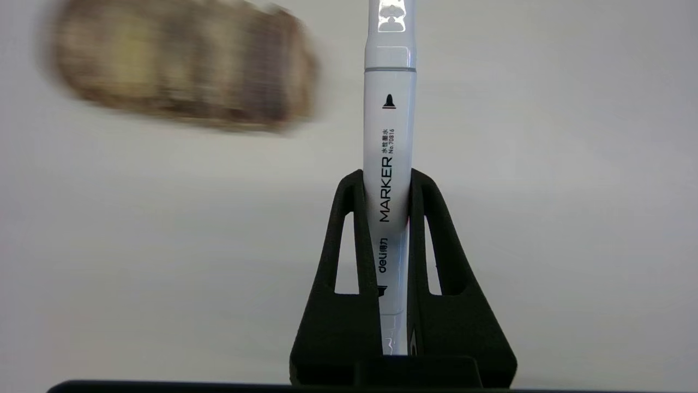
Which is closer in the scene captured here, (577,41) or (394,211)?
(394,211)

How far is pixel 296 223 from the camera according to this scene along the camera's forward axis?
207 millimetres

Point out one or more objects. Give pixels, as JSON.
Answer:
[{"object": "black marker", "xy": [389, 137]}, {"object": "loaf", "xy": [179, 69]}]

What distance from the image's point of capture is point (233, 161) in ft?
0.700

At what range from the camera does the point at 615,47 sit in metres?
0.191

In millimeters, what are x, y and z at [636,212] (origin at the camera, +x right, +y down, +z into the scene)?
(151, 8, 185)

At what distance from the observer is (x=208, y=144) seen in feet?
0.708

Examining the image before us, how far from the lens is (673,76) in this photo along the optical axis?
186mm

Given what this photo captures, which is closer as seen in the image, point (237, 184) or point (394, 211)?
point (394, 211)

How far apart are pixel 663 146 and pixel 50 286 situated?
0.368m

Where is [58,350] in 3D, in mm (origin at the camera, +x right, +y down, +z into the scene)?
(-182, 96, 219)

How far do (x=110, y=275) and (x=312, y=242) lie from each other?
130mm

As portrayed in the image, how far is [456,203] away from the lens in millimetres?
196

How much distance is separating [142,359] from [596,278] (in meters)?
0.265

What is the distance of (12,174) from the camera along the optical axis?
23.3 centimetres

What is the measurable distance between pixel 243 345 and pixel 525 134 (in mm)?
201

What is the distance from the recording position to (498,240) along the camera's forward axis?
0.635 feet
